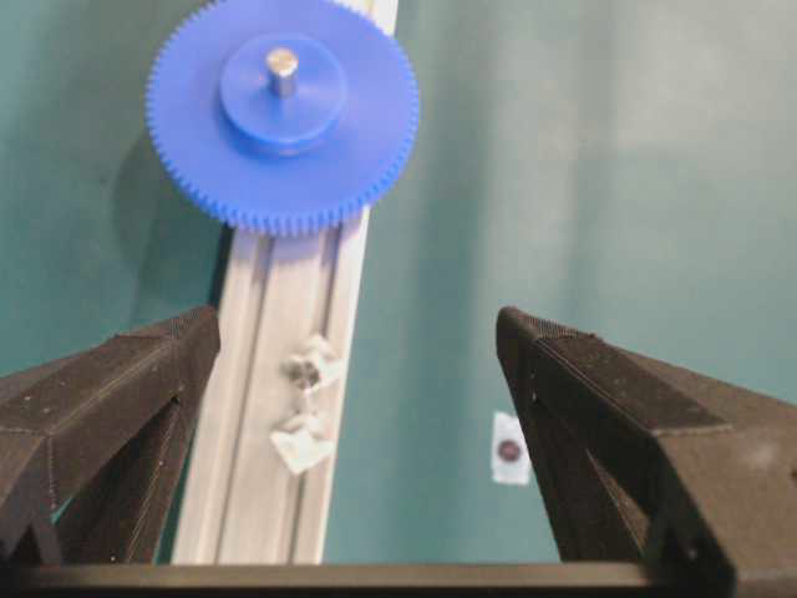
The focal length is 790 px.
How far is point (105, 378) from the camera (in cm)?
11.8
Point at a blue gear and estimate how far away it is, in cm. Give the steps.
Position in the image: (292, 173)
Endpoints: (147, 117), (417, 117)
Span in the image = 417 - 147 = 270 px
Physical span: about 12.0 cm
Depth = focal length * physical span / span in the image = 790 * 12.0 / 270 = 35.1 cm
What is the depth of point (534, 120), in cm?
42.9
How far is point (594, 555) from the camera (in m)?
0.122
